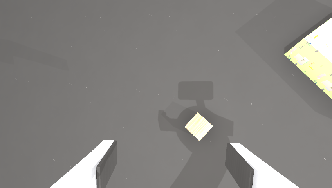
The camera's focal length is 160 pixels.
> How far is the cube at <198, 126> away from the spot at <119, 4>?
approx 39.0 cm
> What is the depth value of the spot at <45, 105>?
It's about 45.6 cm away.
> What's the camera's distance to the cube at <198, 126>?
Somewhere near 31.8 cm.
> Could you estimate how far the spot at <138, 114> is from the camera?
I'd estimate 39.1 cm.
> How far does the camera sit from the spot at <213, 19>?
Somewhere near 38.7 cm.
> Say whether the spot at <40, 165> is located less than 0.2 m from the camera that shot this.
No.
